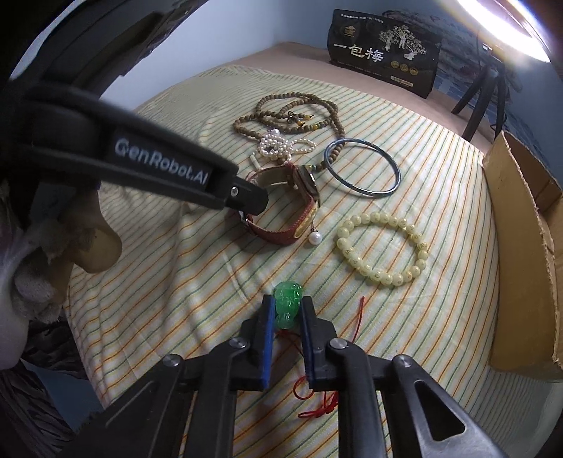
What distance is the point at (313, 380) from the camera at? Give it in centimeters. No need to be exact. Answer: 6 centimeters from the camera.
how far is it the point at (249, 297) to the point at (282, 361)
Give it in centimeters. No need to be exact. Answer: About 4 centimeters, straight-line.
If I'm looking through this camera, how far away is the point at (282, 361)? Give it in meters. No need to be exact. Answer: The camera is 0.11 meters from the point at (282, 361).
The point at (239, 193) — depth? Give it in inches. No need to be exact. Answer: Close to 5 inches.
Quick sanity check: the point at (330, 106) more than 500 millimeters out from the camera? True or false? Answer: false
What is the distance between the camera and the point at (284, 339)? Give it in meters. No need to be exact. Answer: 0.11 meters from the camera.
